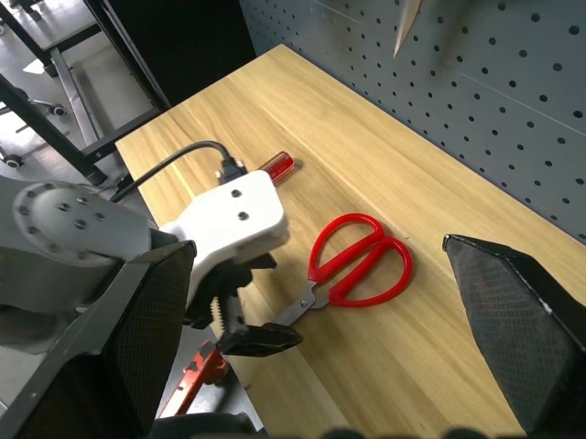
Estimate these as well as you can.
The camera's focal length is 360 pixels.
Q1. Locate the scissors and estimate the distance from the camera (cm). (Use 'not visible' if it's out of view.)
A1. 356,260, 33 centimetres

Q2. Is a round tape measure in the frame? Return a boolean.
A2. false

